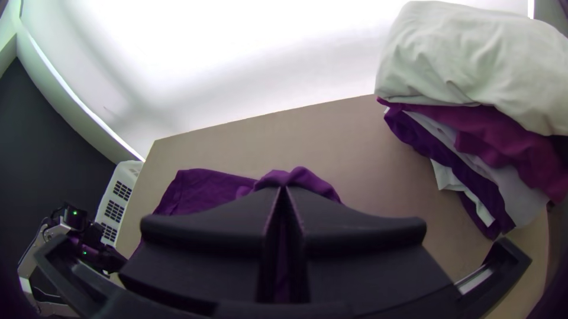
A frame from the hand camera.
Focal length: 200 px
Measured in 3D, the distance from the surface at 255,121 to the surface at 152,235 is 0.512 metres.
Of the two, the surface at 401,19 and the surface at 206,39, the one nearest the camera is the surface at 401,19.
The surface at 152,235 appears at a camera distance of 0.036 metres.
Along the camera's viewing axis, the surface at 255,121 is 0.542 metres out.
The surface at 275,36 sits 0.435 metres from the camera.
In this image, the depth of the surface at 315,72 is roughly 0.498 metres.
The z-distance from the camera to the surface at 242,173 is 0.452 metres.
